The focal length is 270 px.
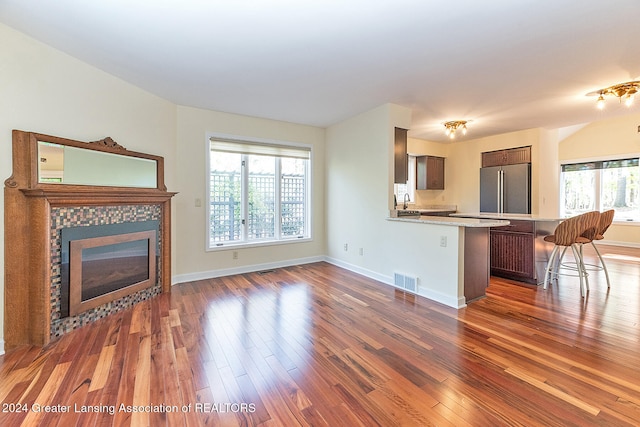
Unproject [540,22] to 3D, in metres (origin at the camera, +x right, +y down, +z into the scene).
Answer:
(1.66, -1.44, 2.04)

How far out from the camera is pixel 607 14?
6.40 ft

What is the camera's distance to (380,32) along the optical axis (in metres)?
2.17

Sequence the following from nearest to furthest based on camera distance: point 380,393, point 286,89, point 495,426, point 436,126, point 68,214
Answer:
point 495,426, point 380,393, point 68,214, point 286,89, point 436,126

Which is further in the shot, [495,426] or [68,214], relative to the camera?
[68,214]

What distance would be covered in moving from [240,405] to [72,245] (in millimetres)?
2218

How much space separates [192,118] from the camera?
13.1ft

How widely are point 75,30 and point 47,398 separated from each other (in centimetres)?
266

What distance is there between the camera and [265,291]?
3564 millimetres

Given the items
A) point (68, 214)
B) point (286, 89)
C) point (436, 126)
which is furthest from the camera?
point (436, 126)

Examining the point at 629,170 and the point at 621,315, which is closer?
the point at 621,315

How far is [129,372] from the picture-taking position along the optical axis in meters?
1.88

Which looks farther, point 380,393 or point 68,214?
point 68,214

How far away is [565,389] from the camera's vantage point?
1688 mm

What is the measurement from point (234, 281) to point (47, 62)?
10.1 ft

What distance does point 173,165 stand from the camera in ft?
12.6

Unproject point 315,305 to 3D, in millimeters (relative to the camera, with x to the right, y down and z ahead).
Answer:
(-51, 1048, 3082)

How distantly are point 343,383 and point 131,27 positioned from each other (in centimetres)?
306

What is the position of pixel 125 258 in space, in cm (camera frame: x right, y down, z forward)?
(-219, 51, 305)

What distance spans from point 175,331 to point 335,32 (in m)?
2.93

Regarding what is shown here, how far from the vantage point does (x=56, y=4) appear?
1.88 metres

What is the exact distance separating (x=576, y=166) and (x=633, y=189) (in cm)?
118

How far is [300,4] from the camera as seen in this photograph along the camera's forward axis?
1856 millimetres
